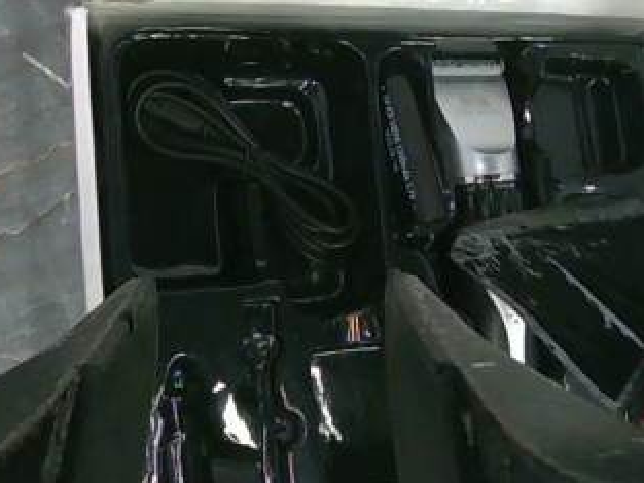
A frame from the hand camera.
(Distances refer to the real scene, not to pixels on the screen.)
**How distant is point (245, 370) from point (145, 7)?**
about 13.6 centimetres

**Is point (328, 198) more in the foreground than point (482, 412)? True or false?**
false

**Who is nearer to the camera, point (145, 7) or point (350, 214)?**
point (145, 7)

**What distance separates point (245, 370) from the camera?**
about 29.2 centimetres

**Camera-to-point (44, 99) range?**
about 32.6 centimetres

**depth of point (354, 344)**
about 31.3 centimetres

